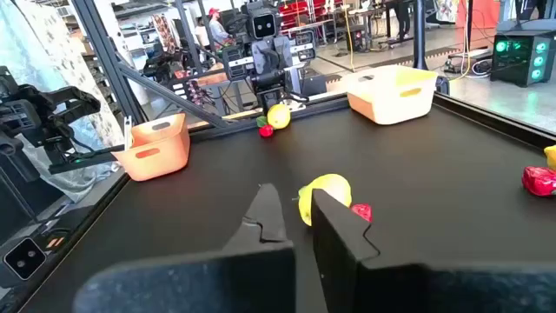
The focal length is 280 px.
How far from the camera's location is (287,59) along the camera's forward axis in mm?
557

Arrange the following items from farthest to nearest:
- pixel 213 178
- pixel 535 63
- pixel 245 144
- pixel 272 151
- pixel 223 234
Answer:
pixel 535 63
pixel 245 144
pixel 272 151
pixel 213 178
pixel 223 234

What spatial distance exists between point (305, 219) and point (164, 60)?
2.449 m

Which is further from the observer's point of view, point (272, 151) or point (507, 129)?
point (272, 151)

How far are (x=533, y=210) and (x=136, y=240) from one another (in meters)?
0.492

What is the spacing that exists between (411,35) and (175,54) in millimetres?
3556

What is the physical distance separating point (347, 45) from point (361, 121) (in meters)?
4.341

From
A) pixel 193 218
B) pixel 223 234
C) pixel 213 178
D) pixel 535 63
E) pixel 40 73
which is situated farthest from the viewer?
pixel 535 63

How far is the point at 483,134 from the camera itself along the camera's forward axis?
0.463 meters

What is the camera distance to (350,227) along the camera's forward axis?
2.91 inches

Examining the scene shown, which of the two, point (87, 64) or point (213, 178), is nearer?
point (213, 178)

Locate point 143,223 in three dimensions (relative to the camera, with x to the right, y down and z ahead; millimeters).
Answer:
(-211, 107, 443)

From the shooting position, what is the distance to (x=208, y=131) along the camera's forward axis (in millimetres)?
750

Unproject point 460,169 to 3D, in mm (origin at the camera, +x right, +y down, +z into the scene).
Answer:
(254, 20, 389)

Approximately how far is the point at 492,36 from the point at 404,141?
162.37 inches

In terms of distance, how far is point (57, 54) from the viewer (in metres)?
2.469

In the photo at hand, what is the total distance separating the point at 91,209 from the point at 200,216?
235 millimetres

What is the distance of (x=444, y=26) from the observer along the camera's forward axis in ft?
14.507

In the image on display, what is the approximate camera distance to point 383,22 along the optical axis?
14.671 feet

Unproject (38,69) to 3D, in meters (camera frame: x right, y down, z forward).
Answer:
(-1.971, -0.709, 2.310)

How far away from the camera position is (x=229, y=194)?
467 mm

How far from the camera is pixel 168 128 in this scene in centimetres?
71.5

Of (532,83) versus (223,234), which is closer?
(223,234)
